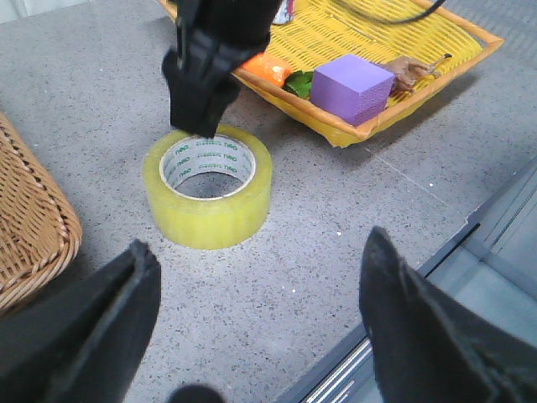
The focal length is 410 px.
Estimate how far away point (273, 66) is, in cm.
47.1
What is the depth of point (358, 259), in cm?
35.1
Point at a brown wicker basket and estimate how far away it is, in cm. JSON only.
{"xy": [39, 224], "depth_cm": 30.9}
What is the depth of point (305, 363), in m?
0.291
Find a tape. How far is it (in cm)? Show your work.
Location: (215, 222)
Edge pixels: (148, 196), (271, 180)
Apparent size = sqrt((271 - 148)^2 + (196 - 180)^2) = 124 px
Physical size ≈ 10.1 cm
Depth = focal length * physical size / apparent size = 410 * 10.1 / 124 = 33.4 cm
